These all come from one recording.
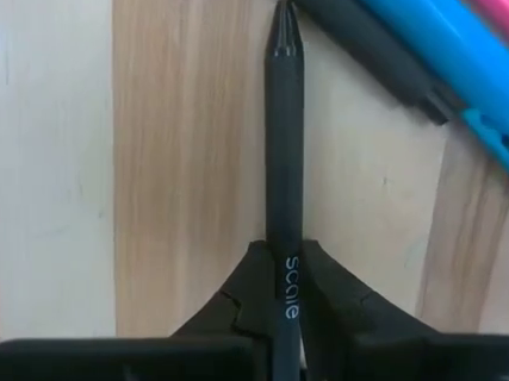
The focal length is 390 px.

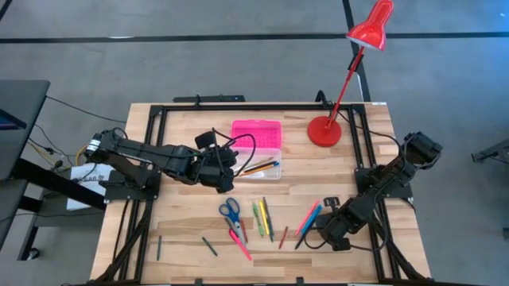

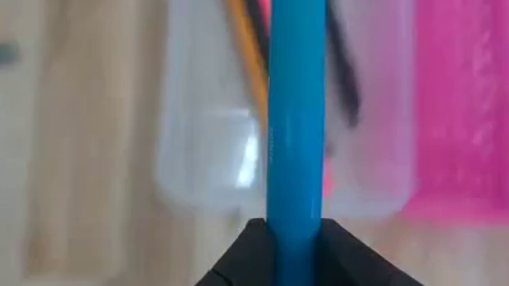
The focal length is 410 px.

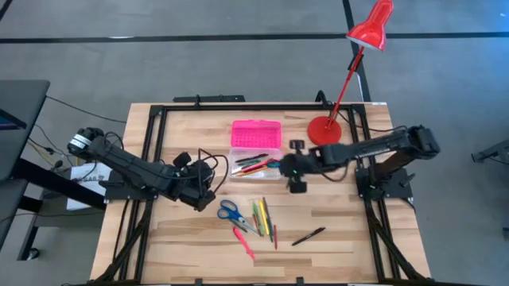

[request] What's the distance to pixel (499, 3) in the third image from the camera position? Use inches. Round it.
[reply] 12in.
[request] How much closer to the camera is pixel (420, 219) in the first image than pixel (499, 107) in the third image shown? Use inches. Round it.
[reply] 8in.
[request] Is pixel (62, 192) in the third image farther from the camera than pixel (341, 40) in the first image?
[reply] Yes.
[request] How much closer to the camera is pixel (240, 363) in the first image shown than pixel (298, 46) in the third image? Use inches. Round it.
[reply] 2in.
